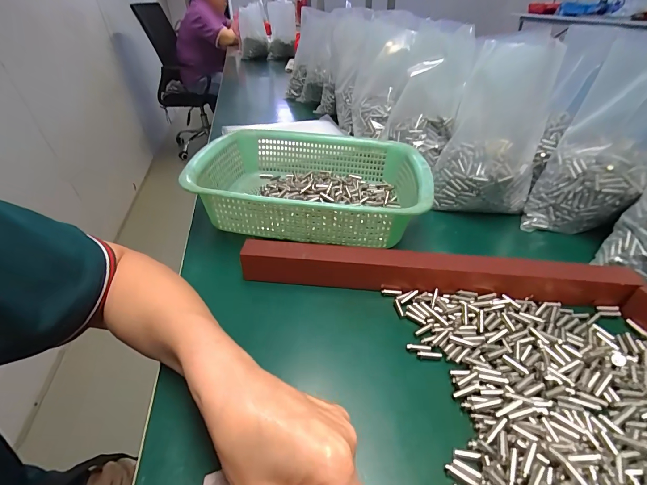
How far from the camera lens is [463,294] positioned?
32.6 centimetres

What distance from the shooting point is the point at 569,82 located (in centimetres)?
44.5

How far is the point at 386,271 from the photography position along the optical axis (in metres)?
0.32

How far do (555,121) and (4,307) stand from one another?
623mm

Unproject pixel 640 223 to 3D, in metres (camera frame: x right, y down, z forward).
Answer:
(0.341, -0.020, 0.339)

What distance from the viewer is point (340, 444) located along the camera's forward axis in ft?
0.53

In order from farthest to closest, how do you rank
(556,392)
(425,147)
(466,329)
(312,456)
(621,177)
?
(425,147)
(621,177)
(466,329)
(556,392)
(312,456)

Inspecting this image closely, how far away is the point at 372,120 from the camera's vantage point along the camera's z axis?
60.1cm

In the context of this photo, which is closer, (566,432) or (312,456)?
(312,456)

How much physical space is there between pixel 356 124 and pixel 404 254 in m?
0.39

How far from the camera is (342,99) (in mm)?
711

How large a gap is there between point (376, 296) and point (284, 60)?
1472 millimetres

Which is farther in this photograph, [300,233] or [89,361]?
[89,361]

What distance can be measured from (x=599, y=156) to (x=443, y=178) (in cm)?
17.8

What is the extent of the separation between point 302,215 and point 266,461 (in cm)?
24.2

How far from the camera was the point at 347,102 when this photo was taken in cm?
70.0

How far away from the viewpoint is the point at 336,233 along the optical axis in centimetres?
36.9

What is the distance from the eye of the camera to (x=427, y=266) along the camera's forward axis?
12.49 inches

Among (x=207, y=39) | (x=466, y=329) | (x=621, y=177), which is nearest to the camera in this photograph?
(x=466, y=329)

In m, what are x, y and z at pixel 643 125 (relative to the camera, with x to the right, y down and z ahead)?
(0.379, -0.138, 0.374)

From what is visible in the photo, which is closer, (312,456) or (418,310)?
(312,456)

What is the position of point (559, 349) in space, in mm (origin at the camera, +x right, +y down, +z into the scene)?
(204, 93, 273)

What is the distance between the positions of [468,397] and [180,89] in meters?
2.57
